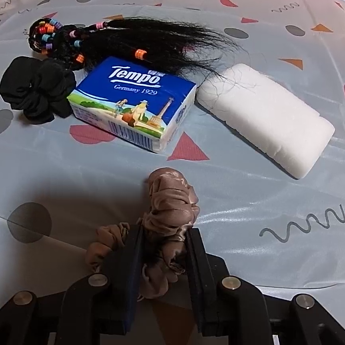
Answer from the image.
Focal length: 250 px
Q1. Which is the far one, the black scrunchie at <33, 92> or the brown scrunchie at <170, 199>?
A1. The black scrunchie.

Q2. Which is the far one, point <3, 232> or point <275, 50>?
A2. Point <275, 50>.

Q3. Which is the far one, point <225, 224> or point <267, 15>?
A3. Point <267, 15>.

Q4. Which is the far one, point <205, 166> or point <262, 237>?
A4. Point <205, 166>.

Q5. What distance is there between the black scrunchie at <33, 92> and the brown scrunchie at <170, 199>?
A5. 11.1cm.

Q6. Estimate the true distance between point <267, 15> and point <3, 232>.
A6. 40.7cm.

